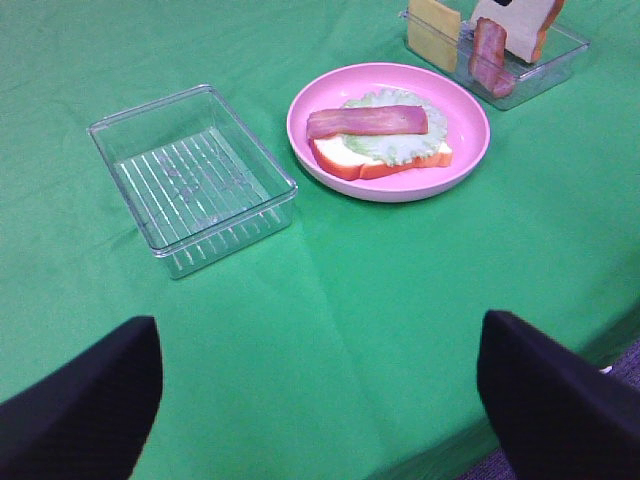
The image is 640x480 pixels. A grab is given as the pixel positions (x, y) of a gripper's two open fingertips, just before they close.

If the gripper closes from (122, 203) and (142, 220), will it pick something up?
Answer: No

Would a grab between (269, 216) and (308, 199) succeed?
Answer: No

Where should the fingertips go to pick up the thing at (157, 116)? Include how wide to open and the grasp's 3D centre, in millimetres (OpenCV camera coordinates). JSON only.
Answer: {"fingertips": [[236, 166], [274, 153]], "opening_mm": 42, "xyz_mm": [-63, -60, 500]}

